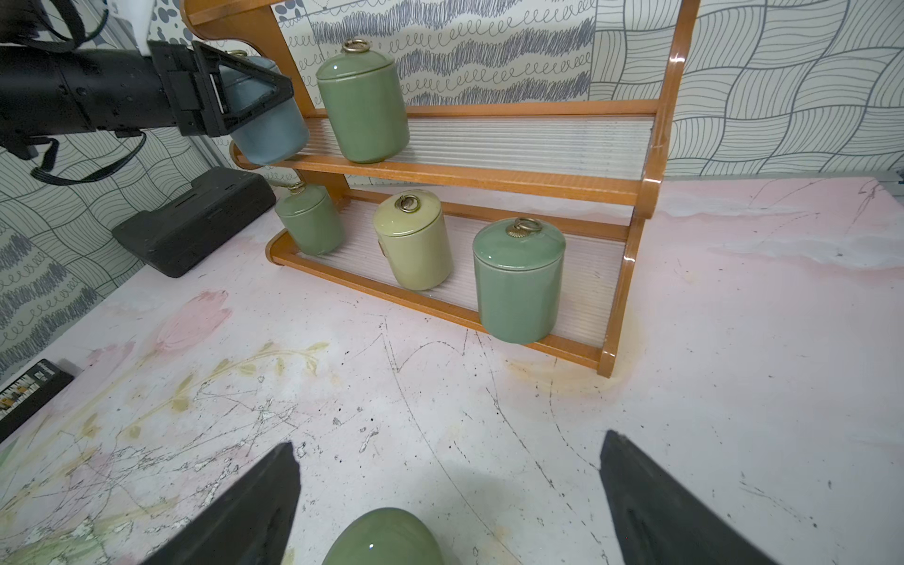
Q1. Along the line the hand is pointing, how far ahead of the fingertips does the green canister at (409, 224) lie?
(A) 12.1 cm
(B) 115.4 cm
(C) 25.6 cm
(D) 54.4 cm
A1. (C)

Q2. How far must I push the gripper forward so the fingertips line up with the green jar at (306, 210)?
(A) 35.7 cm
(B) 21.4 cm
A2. (A)

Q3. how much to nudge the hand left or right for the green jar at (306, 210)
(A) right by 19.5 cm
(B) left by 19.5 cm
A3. (B)

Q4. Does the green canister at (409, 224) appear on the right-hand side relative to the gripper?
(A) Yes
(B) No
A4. (B)

